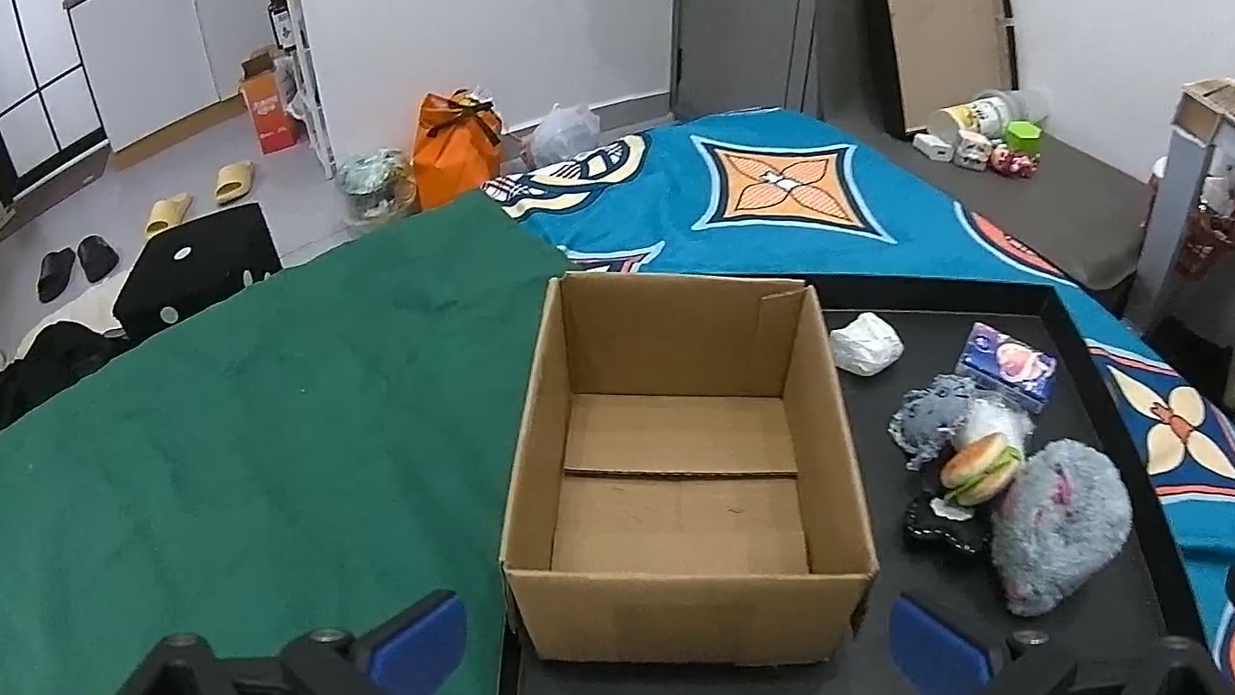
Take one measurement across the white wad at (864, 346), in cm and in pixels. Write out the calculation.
Actual size ≈ 4.2 cm
Opposite edges: (852, 322), (879, 373)
Apparent size = √((879 − 852)² + (373 − 322)²) = 58 px
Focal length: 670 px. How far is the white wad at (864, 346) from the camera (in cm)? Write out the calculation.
Distance from the camera = focal length × actual size / apparent size = 670 × 4.2 / 58 = 48.5 cm
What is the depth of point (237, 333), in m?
0.498
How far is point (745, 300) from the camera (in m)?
0.387
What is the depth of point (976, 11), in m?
0.848
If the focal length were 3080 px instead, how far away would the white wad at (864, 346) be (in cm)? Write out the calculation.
Distance from the camera = focal length × actual size / apparent size = 3080 × 4.2 / 58 = 223.0 cm
